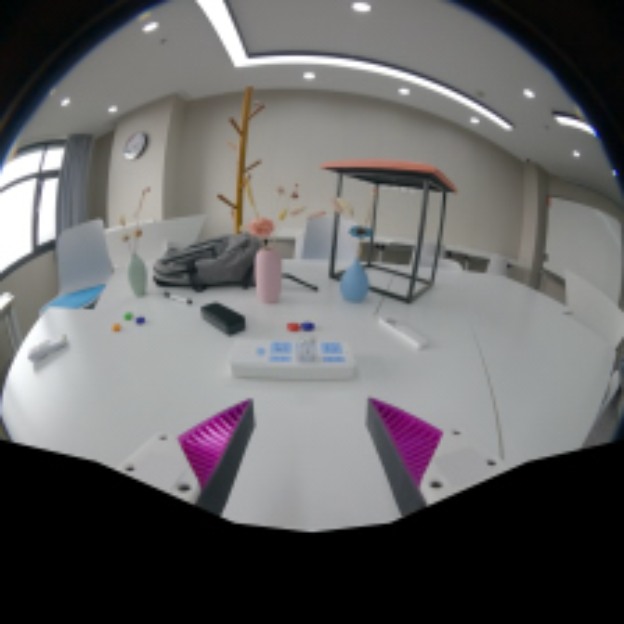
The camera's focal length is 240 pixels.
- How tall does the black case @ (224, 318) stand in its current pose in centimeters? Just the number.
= 3
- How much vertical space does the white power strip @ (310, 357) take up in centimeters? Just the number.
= 4
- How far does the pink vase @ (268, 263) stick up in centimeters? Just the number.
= 15
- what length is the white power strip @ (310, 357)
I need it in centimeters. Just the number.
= 20
